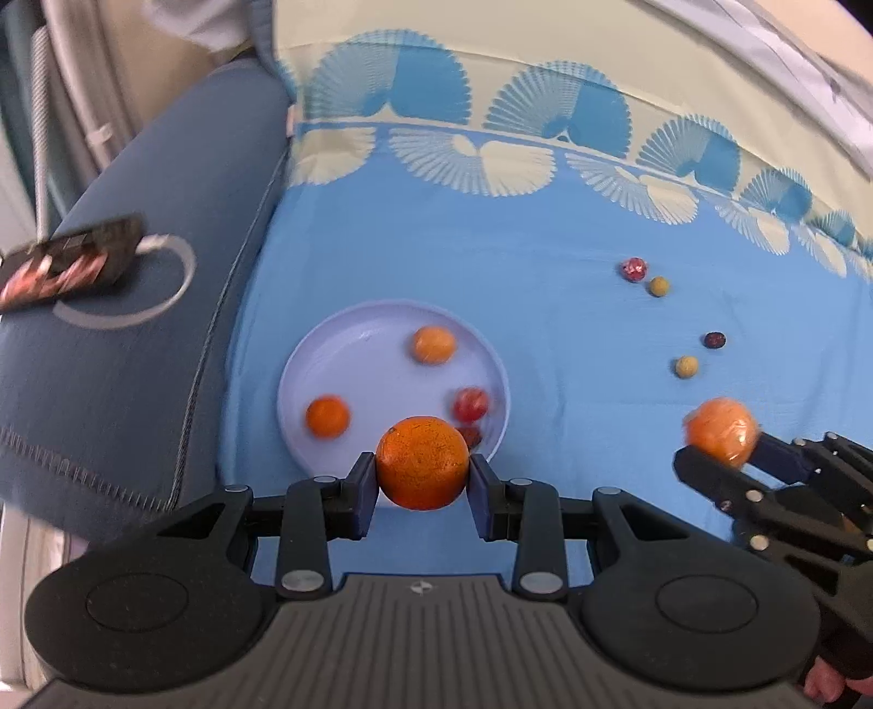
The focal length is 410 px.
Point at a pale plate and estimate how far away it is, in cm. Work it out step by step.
Position in the image: (306, 376)
Edge pixels: (277, 400), (503, 367)
Size in pixels = √((503 - 277)² + (400 - 367)²) = 228 px
Physical size ≈ 20.2 cm
Distance = focal length · physical size / size in pixels = 410 · 20.2 / 228 = 36.3 cm
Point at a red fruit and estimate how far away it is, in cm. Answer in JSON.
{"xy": [470, 403], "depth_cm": 34.4}
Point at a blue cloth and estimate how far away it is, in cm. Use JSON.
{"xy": [491, 262], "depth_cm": 47.3}
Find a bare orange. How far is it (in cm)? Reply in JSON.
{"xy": [423, 464], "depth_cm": 13.3}
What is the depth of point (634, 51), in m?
0.46
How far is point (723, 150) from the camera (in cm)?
56.4
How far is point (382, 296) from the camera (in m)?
0.43
